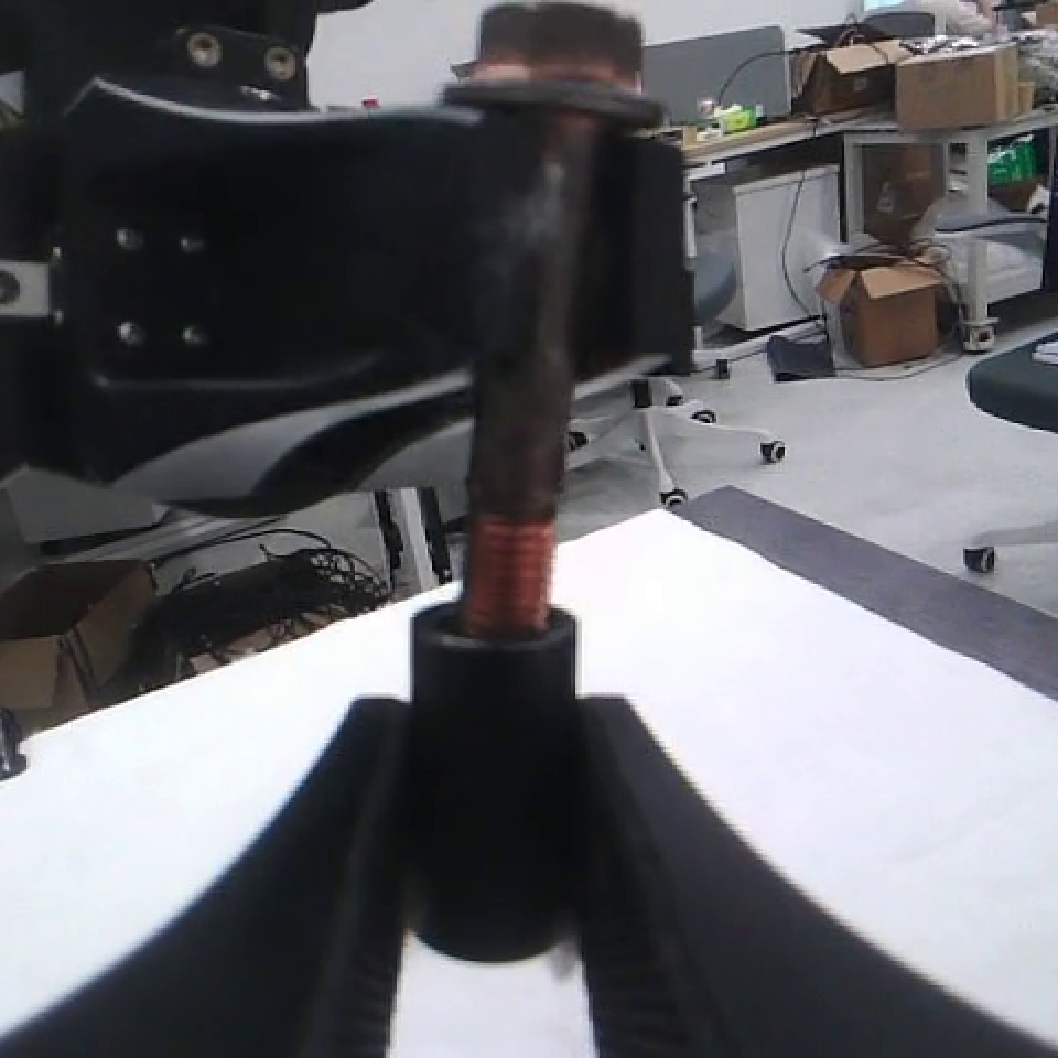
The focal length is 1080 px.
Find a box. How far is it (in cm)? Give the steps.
Pixel: (951, 89)
Opposite edges: (952, 51), (962, 125)
Span in pixels = sqrt((962 - 952)^2 + (125 - 51)^2) = 75 px
True span: about 21.5 cm
Depth = focal length * true span / span in pixels = 1080 * 21.5 / 75 = 309.6 cm
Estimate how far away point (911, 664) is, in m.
0.63
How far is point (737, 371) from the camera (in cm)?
371.2
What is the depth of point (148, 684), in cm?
210.2
